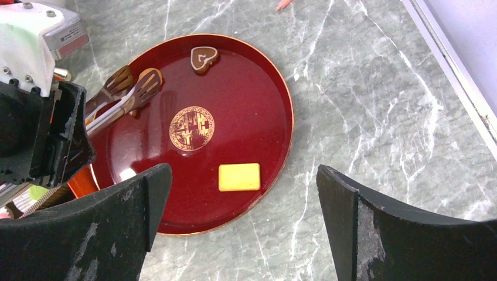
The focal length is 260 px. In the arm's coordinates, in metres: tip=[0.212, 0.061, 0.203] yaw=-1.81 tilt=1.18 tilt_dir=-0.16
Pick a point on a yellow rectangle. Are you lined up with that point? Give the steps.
Yellow rectangle: at (238, 175)
Where the gripper would land, going straight down: (275, 198)
Gap right in the picture ≈ -0.047 m
Gap up in the picture ≈ 0.029 m
Picture right, in the arm's axes = (cos(yaw), sin(yaw)) = (cos(-1.81), sin(-1.81)) = (-0.237, -0.972)
Picture up, in the arm's axes = (-sin(yaw), cos(yaw)) = (0.972, -0.237)
Move = gap right · picture right + gap up · picture up = -0.047 · (-0.237, -0.972) + 0.029 · (0.972, -0.237) = (0.039, 0.039) m
Target = tip + move = (0.212, 0.061) + (0.039, 0.039) = (0.251, 0.100) m
Length of the move = √(0.039² + 0.039²) = 0.055 m
Lined up (within 0.02 m)? 0.055 ≥ 0.02, so no
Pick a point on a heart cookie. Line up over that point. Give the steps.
Heart cookie: at (204, 55)
Where the gripper would land, going straight down: (275, 198)
Gap right in the picture ≈ -0.107 m
Gap up in the picture ≈ 0.221 m
Picture right, in the arm's axes = (cos(yaw), sin(yaw)) = (cos(-1.81), sin(-1.81)) = (-0.237, -0.972)
Picture up, in the arm's axes = (-sin(yaw), cos(yaw)) = (0.972, -0.237)
Move = gap right · picture right + gap up · picture up = -0.107 · (-0.237, -0.972) + 0.221 · (0.972, -0.237) = (0.240, 0.052) m
Target = tip + move = (0.212, 0.061) + (0.240, 0.052) = (0.452, 0.113) m
Length of the move = √(0.240² + 0.052²) = 0.246 m
Lined up already (within 0.02 m)? 0.246 ≥ 0.02, so no
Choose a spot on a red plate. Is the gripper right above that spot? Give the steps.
Red plate: at (233, 99)
Where the gripper would land, going straight down: (275, 198)
Gap right in the picture ≈ -0.060 m
Gap up in the picture ≈ 0.145 m
Picture right, in the arm's axes = (cos(yaw), sin(yaw)) = (cos(-1.81), sin(-1.81)) = (-0.237, -0.972)
Picture up, in the arm's axes = (-sin(yaw), cos(yaw)) = (0.972, -0.237)
Move = gap right · picture right + gap up · picture up = -0.060 · (-0.237, -0.972) + 0.145 · (0.972, -0.237) = (0.155, 0.024) m
Target = tip + move = (0.212, 0.061) + (0.155, 0.024) = (0.367, 0.085) m
Length of the move = √(0.155² + 0.024²) = 0.157 m
Lined up (within 0.02 m)? 0.157 ≥ 0.02, so no
